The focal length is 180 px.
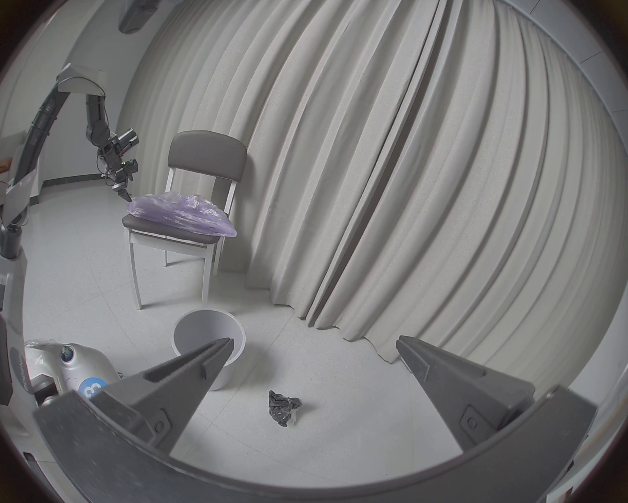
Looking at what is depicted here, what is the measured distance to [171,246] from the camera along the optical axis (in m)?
0.525

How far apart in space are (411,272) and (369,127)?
2.328ft

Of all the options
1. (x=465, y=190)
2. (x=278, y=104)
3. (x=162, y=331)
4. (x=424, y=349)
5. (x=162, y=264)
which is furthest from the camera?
(x=162, y=264)

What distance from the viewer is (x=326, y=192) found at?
2.604 feet

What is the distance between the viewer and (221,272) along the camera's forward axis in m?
1.084

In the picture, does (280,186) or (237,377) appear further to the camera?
(280,186)

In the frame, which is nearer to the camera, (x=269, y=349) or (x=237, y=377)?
(x=237, y=377)

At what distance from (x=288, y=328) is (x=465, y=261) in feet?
3.094

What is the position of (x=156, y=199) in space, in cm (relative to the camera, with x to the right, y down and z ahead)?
(-58.9, -19.8, 50.4)

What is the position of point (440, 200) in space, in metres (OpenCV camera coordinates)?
(0.551, -0.221, 0.645)

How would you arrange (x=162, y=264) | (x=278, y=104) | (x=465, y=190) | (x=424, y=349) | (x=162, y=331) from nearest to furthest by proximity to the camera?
(x=424, y=349) → (x=162, y=331) → (x=465, y=190) → (x=278, y=104) → (x=162, y=264)

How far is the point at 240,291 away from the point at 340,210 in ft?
2.454

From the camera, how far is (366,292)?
88.2cm

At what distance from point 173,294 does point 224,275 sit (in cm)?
35.0

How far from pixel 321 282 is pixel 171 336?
67.9 cm

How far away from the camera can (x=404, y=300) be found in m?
0.823

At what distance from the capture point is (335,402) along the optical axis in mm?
596

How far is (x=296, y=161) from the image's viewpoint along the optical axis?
2.613 ft

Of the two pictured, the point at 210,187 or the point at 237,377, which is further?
the point at 210,187

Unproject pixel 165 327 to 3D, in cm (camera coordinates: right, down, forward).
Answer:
(-65.0, 33.1, 58.3)

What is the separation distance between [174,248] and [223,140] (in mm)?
555

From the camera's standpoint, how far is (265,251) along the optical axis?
3.184 ft

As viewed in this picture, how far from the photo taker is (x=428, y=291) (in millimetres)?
750
